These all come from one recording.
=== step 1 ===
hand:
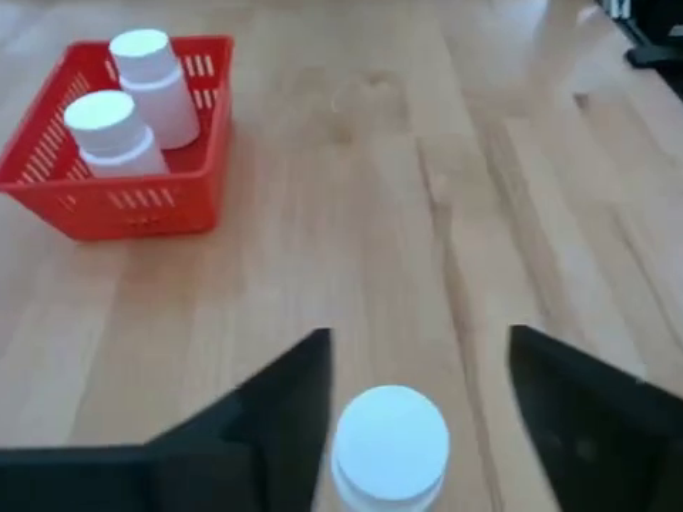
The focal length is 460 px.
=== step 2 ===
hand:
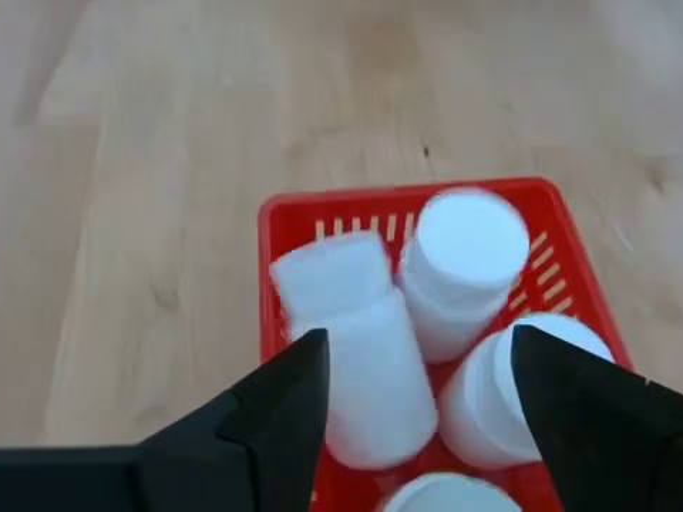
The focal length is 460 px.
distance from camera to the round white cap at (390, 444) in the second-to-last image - 140 mm
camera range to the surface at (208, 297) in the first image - 264 mm
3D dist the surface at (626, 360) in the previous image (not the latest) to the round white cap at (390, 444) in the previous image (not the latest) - 158 mm
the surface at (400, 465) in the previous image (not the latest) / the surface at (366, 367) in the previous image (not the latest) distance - 97 mm
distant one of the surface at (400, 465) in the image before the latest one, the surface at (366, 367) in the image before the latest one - the surface at (366, 367) in the image before the latest one
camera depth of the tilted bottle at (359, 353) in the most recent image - 125 mm
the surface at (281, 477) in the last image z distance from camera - 70 mm
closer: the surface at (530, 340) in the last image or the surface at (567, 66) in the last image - the surface at (530, 340) in the last image
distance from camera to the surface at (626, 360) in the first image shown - 226 mm
